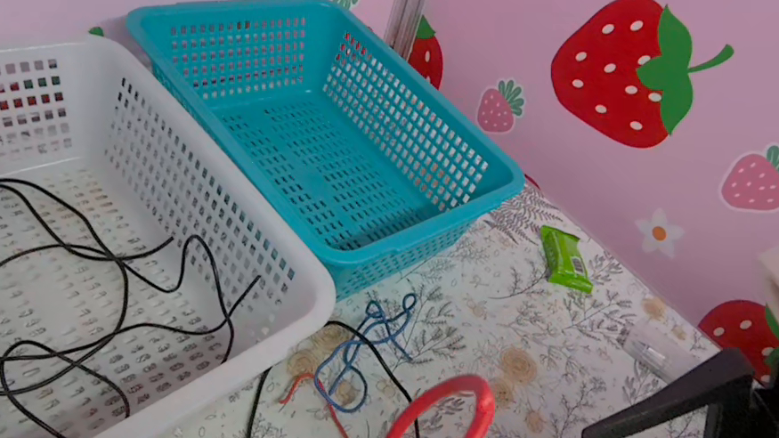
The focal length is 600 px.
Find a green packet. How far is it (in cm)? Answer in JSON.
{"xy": [564, 262], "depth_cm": 67.4}
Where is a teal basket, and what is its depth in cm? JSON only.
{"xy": [380, 173], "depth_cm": 68.6}
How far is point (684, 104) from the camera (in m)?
0.68
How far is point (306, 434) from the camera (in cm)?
45.1
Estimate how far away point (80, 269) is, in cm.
47.5
